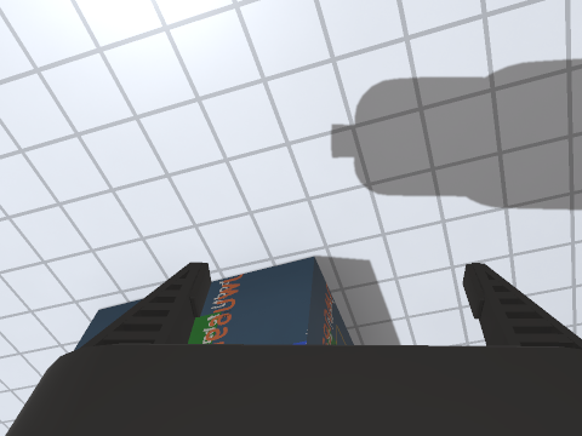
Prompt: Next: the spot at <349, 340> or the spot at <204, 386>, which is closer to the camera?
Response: The spot at <204, 386>

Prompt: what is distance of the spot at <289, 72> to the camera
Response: 21.7 centimetres

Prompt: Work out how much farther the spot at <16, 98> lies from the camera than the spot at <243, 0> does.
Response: 3.6 centimetres

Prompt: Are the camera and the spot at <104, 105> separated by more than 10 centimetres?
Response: Yes

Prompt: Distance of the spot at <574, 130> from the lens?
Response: 21.7 centimetres

